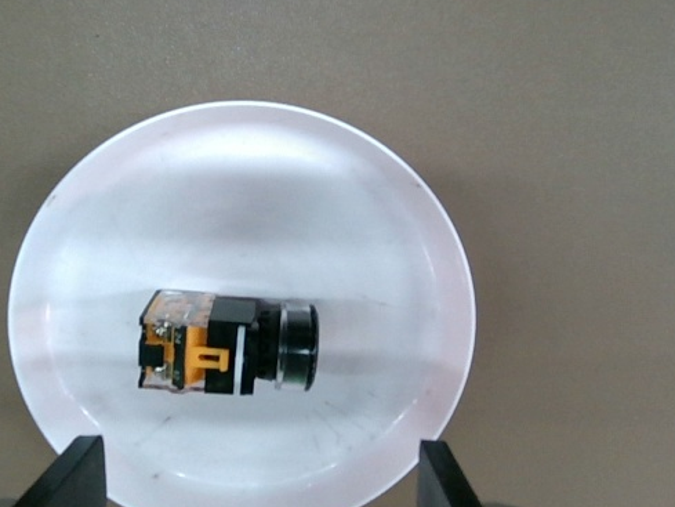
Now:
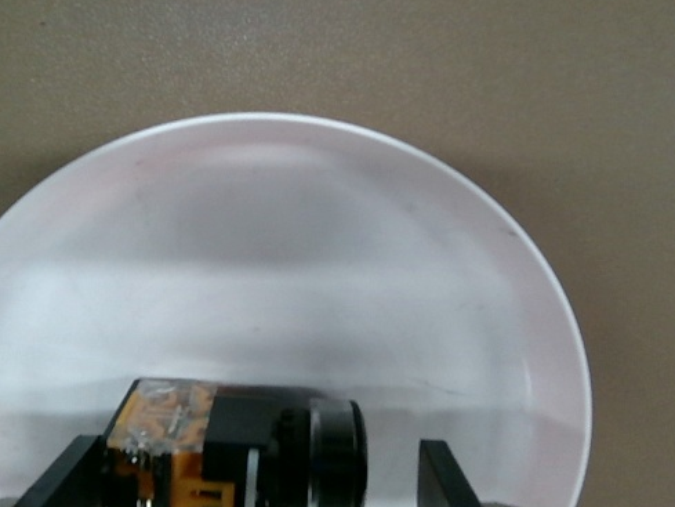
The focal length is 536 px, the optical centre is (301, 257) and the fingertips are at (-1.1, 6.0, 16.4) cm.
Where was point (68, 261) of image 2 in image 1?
[112, 205]
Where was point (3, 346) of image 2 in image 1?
[64, 265]
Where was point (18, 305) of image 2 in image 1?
[76, 235]
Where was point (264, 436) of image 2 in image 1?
[249, 318]
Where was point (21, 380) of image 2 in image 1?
[76, 290]
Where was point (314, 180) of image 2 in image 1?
[284, 150]
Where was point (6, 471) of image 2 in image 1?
[62, 357]
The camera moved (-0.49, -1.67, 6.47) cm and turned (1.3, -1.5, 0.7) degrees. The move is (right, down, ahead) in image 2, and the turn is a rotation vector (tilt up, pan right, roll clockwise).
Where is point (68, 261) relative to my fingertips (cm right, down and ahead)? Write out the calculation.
In image 1: (112, 205)
Lens distortion: small
With the camera's turn undone = (112, 205) rotated by (-1.3, 1.5, -0.7) degrees = (127, 220)
Parallax in x = 127 - 68 = 59 px
Pixels from centre = 127 - 301 = -174 px
Depth = (focal length * move right - pixels from centre * move ahead) / parallax = (536 * (-0.49) - (-174) * 6.47) / 59 = (-262.64 - (-1125.78)) / 59 = 863.14 / 59 = 14.6 cm
Right of the camera = (x - centre x) * depth / focal length = (68 - 301) * 14.6 / 536 = -6.3 cm
Down from the camera = (y - centre y) * depth / focal length = (261 - 257) * 14.6 / 536 = 0.1 cm
Offset = (right, down, depth) - fingertips = (-6.3, 0.1, 14.6) - (-1.1, 6.0, 16.4) = (-5.2, -5.9, -1.8) cm
Would the fingertips close on that exact spot? no
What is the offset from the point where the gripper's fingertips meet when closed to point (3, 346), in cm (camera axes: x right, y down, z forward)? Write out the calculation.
In image 1: (64, 265)
Lens distortion: small
With the camera's turn undone = (64, 265) rotated by (-1.3, 1.5, -0.7) degrees = (81, 280)
Parallax in x = 81 - 3 = 78 px
Pixels from centre = 81 - 301 = -220 px
Depth = (focal length * move right - pixels from centre * move ahead) / parallax = (536 * (-0.49) - (-220) * 6.47) / 78 = (-262.64 - (-1423.4)) / 78 = 1160.76 / 78 = 14.9 cm
Right of the camera = (x - centre x) * depth / focal length = (3 - 301) * 14.9 / 536 = -8.3 cm
Down from the camera = (y - centre y) * depth / focal length = (346 - 257) * 14.9 / 536 = 2.5 cm
Offset = (right, down, depth) - fingertips = (-8.3, 2.5, 14.9) - (-1.1, 6.0, 16.4) = (-7.2, -3.5, -1.5) cm
Would the fingertips close on that exact spot? no
